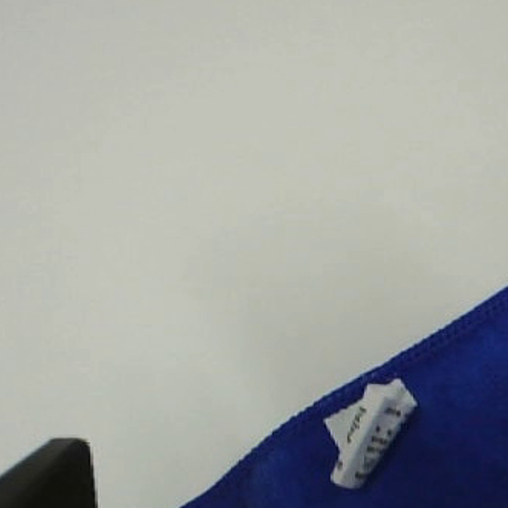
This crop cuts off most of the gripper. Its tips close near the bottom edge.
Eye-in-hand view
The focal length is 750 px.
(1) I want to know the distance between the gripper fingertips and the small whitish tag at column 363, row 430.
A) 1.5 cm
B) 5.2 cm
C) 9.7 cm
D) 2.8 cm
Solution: C
